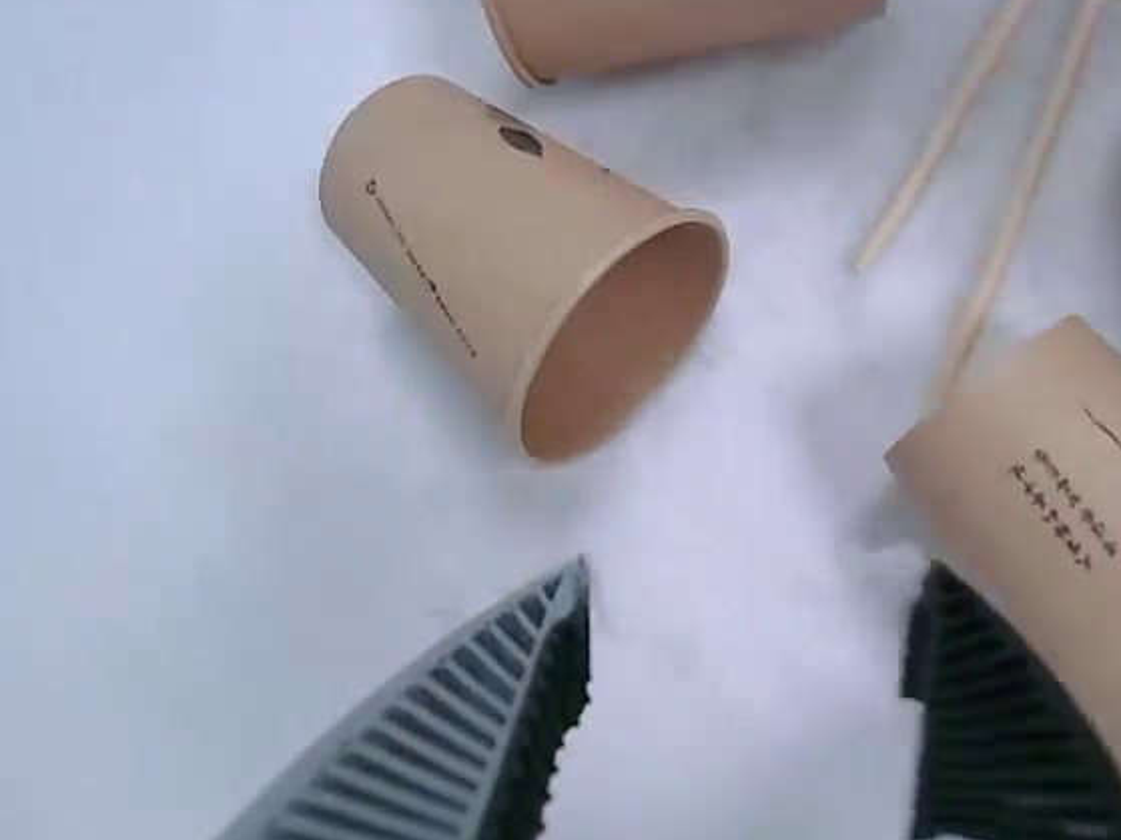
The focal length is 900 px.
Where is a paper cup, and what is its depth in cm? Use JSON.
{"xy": [558, 283], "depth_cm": 18.2}
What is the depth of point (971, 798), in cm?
8.6
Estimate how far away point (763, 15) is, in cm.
20.3
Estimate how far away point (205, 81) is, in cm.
29.8
